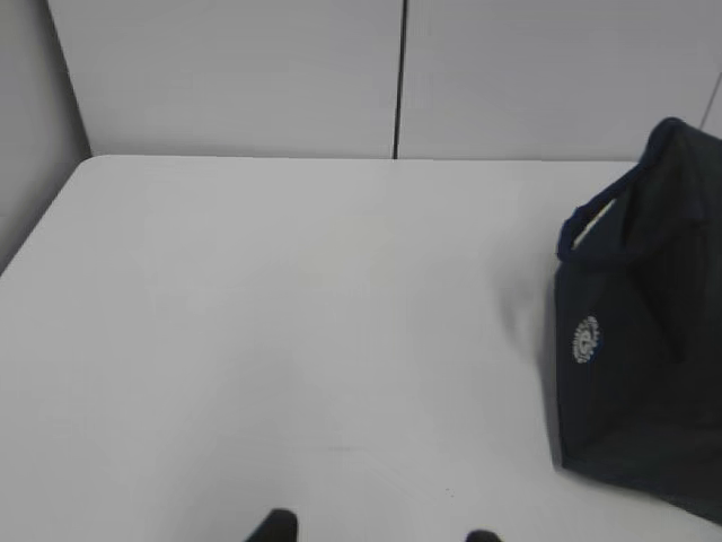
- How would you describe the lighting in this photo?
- The lighting is soft and fairly even, with only faint shadows on the white surface.
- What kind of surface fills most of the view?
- A plain white tabletop
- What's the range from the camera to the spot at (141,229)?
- 19.7 in
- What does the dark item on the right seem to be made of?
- Dark fabric
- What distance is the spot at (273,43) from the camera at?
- 21.0 in
